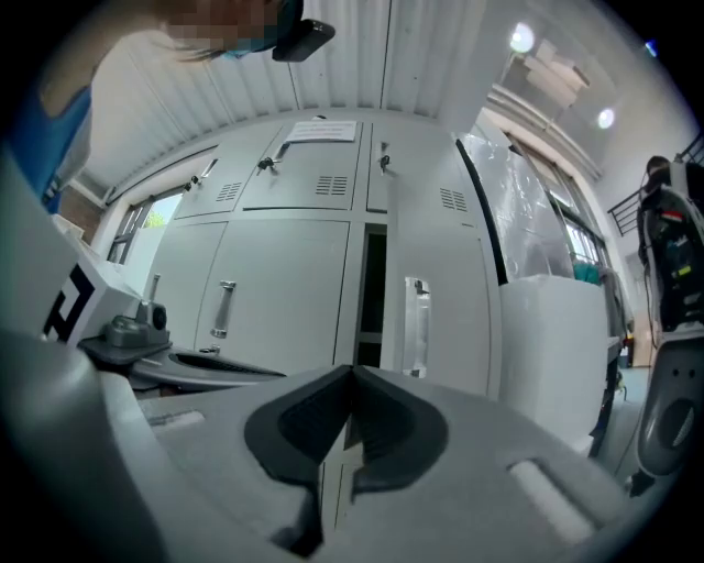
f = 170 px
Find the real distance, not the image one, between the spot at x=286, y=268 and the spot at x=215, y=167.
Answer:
about 52.1 cm
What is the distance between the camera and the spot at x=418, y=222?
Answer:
about 32.4 cm
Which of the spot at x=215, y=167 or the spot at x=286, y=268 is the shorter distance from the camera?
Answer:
the spot at x=286, y=268
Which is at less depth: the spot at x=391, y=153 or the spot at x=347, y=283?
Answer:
the spot at x=347, y=283
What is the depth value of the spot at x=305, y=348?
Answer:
about 25.9 cm
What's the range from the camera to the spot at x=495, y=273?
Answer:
about 29.1 cm
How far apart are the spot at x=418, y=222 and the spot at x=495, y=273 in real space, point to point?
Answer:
about 20.0 cm
